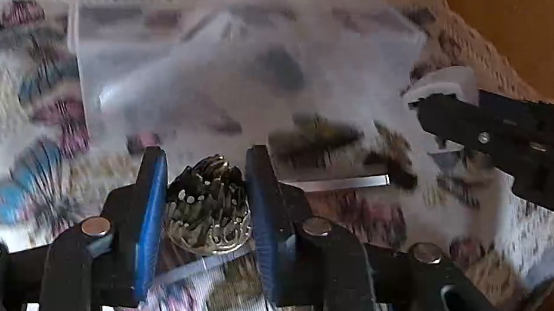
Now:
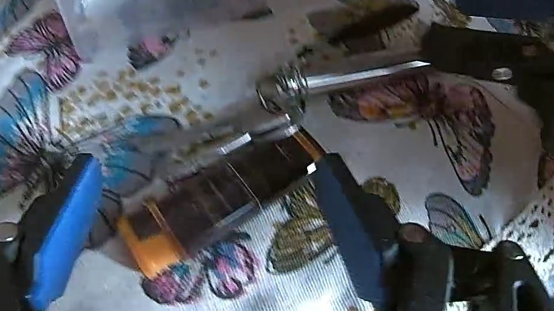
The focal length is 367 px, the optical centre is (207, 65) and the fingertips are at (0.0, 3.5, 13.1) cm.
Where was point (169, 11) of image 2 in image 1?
[163, 116]
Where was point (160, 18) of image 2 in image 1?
[154, 121]
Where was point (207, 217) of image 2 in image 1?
[165, 264]
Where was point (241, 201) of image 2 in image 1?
[191, 258]
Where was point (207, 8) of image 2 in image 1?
[191, 117]
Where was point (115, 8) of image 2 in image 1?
[123, 107]
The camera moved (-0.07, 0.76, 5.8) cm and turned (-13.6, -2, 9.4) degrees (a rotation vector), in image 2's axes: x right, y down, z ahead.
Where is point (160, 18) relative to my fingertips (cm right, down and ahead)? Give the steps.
Match in image 1: (154, 121)
Lens distortion: too large to triangulate
Depth by eye ≈ 17.6 cm
Right of the camera = (x - centre x) × depth / focal length = (160 - 207) × 17.6 / 367 = -2.3 cm
Down from the camera = (y - centre y) × depth / focal length = (18 - 65) × 17.6 / 367 = -2.3 cm
Offset = (right, down, depth) - fingertips = (-2.3, -2.3, 17.6) - (0.0, 3.5, 13.1) = (-2.3, -5.8, 4.5) cm
Between the fingers? no
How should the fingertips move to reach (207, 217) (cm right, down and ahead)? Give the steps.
Match in image 1: (165, 264)
Lens distortion: too large to triangulate
Depth by eye ≈ 11.2 cm
Right of the camera ≈ 0.0 cm
Down from the camera ≈ 5.0 cm
Offset = (right, down, depth) - fingertips = (0.0, 5.0, 11.2) - (0.0, 3.5, 13.1) = (0.0, 1.5, -1.9) cm
Between the fingers? yes
